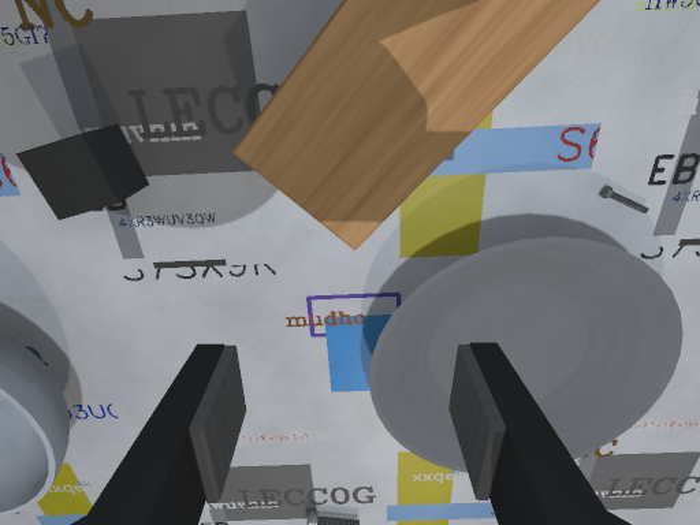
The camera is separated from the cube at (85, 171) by 0.144 m.
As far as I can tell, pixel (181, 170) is 0.171 m from the camera.
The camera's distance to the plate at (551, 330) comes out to 0.204 m.
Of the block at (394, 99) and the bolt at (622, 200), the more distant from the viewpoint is the bolt.
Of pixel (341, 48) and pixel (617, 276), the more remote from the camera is pixel (617, 276).
